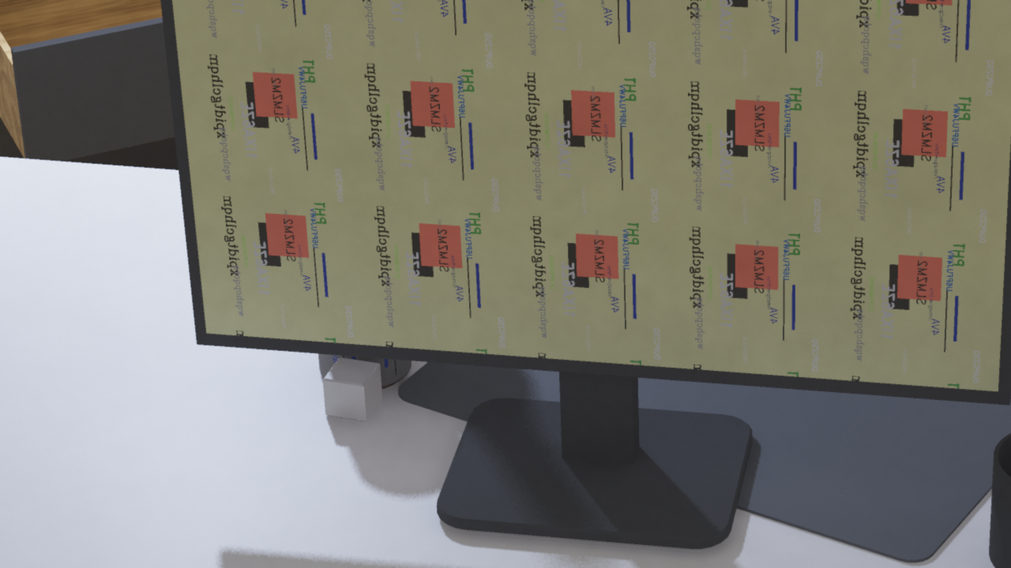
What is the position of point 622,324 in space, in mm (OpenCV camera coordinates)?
(85, 30, 2261)

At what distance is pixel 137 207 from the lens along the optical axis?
273.6 cm

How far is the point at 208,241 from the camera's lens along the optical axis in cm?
229.7

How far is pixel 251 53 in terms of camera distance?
2208 mm

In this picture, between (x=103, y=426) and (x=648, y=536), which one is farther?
(x=103, y=426)

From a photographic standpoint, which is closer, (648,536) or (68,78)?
(648,536)

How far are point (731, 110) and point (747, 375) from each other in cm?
21.7

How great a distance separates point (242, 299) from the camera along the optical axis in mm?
2317

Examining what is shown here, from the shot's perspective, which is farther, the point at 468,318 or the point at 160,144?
the point at 160,144

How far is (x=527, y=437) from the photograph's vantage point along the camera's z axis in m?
2.371

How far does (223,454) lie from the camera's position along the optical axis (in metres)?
2.390

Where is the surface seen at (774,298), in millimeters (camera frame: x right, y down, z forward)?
(193, 10, 2225)

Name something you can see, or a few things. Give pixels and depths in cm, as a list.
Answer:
- monitor [605, 219]: 221.9 cm

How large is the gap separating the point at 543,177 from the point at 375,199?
0.420 feet

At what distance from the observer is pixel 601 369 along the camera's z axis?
7.499ft

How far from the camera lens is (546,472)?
7.643 ft

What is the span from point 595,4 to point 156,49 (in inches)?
52.83

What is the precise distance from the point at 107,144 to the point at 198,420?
1050 mm
